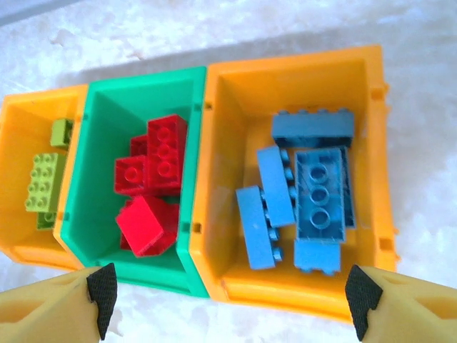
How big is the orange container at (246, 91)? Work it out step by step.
Actual size ≈ 17.7 cm
Edges: (282, 58), (296, 310)
Size in pixels = √((296 − 282)² + (310 − 58)²) = 252 px
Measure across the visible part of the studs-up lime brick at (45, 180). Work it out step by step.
Actual size ≈ 6.3 cm
Edges: (40, 211), (50, 154)
Size in pixels = √((50 − 40)² + (211 − 154)²) = 58 px
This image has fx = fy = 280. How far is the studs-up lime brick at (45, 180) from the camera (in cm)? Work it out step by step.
Distance from the camera = focal length × actual size ÷ size in pixels = 280 × 6.3 ÷ 58 = 30.4 cm
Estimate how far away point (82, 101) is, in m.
0.257
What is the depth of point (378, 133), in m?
0.166
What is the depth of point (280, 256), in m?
0.215
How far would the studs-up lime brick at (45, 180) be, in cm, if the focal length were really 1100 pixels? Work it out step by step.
Distance from the camera = focal length × actual size ÷ size in pixels = 1100 × 6.3 ÷ 58 = 119.5 cm
